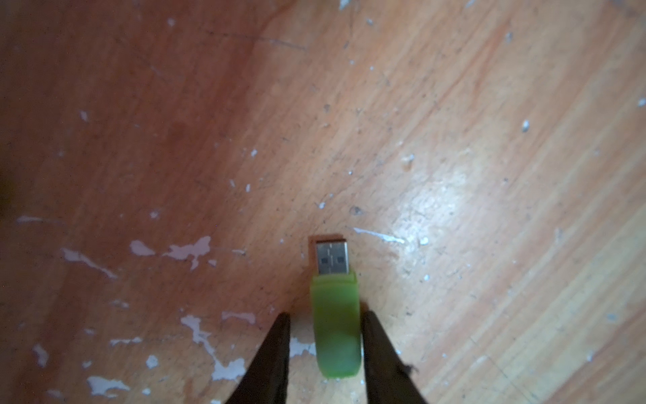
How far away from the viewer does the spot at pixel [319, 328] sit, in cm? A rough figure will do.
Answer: 9
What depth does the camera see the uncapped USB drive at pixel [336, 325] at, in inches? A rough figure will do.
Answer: 3
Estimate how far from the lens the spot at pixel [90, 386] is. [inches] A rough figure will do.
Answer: 4
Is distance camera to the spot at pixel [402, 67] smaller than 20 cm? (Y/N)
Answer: Y
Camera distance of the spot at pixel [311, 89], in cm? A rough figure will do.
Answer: 8
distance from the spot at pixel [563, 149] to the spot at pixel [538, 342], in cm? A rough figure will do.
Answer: 8
